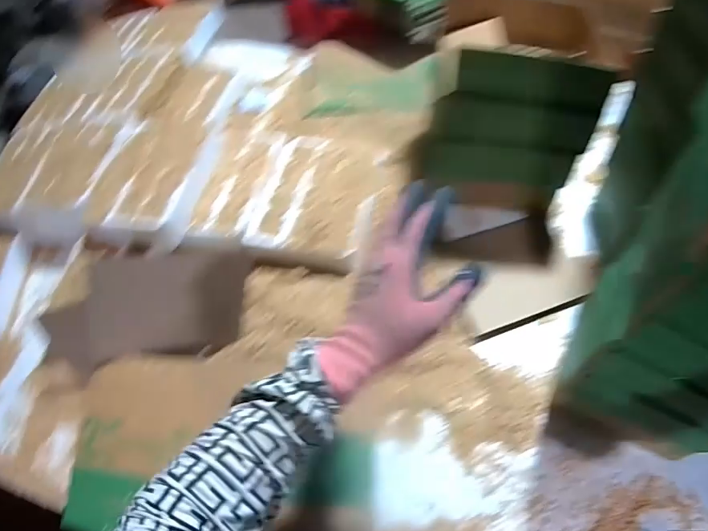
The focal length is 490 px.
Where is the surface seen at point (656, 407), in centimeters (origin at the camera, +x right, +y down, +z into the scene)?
(38.1, 16.5, 51.3)

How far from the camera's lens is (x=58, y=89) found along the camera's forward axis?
3.497 ft

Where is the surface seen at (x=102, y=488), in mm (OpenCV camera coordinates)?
(-360, 296, 571)

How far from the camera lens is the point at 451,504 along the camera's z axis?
62.9cm

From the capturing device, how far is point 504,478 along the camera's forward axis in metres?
0.64

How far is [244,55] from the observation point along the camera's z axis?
3.882ft

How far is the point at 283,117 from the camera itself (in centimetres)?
103.5

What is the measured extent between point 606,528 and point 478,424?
0.26 m

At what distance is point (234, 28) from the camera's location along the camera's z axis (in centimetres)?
189.9

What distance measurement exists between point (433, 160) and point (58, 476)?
31.88 inches

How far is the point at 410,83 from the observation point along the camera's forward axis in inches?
38.46

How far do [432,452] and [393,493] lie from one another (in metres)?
0.08

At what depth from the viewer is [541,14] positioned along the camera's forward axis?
0.73m

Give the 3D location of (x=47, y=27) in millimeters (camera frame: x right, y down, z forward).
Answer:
(-1662, -1382, 2082)

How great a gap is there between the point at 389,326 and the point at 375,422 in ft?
1.17

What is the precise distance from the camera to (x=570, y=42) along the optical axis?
76.1cm
